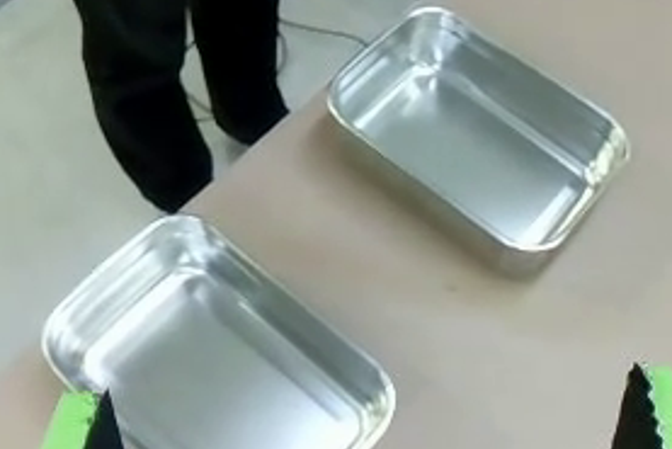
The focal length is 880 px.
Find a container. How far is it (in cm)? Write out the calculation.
Location: (486, 144)
Opposite edges: (365, 51), (584, 215)
Size in pixels = sqrt((584 - 365)^2 + (215 - 51)^2) = 274 px
True size: about 18.6 cm
Depth = focal length * true size / size in pixels = 880 * 18.6 / 274 = 59.7 cm
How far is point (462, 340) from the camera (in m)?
0.539
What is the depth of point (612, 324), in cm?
54.4
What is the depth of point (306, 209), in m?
0.587
